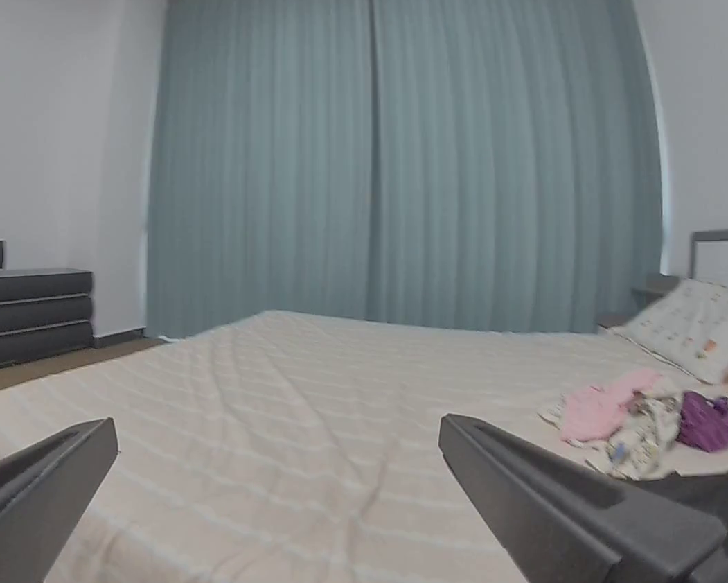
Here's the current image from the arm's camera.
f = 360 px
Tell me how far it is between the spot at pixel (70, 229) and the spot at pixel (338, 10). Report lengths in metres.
2.40 metres
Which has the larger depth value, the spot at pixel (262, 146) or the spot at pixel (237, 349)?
the spot at pixel (262, 146)
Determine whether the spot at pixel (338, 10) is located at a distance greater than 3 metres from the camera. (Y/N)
N
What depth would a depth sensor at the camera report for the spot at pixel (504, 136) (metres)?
1.81 metres
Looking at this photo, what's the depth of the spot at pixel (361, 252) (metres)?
2.03 metres
